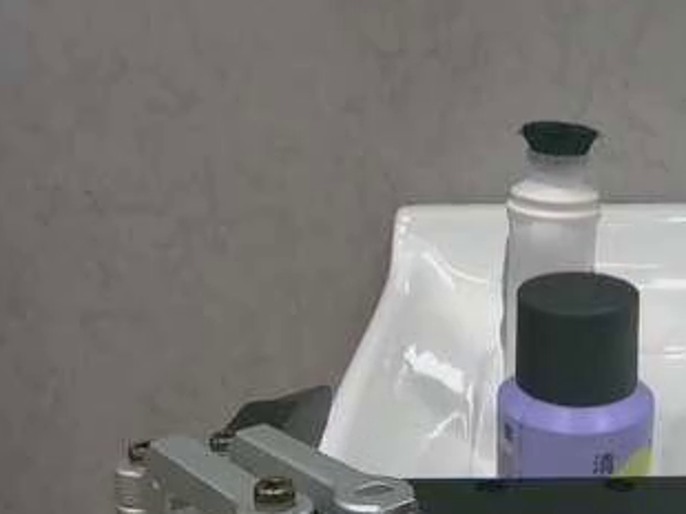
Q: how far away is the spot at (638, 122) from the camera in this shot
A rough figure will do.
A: 52 centimeters.
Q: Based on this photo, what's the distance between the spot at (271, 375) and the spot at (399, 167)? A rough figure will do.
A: 17 centimeters.
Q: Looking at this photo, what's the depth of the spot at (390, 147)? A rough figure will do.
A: 55 centimeters.
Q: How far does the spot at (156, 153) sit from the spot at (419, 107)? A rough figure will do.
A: 17 centimeters.
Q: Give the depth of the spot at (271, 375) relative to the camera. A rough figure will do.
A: 62 centimeters.
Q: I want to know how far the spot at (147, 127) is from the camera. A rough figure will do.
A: 58 centimeters.
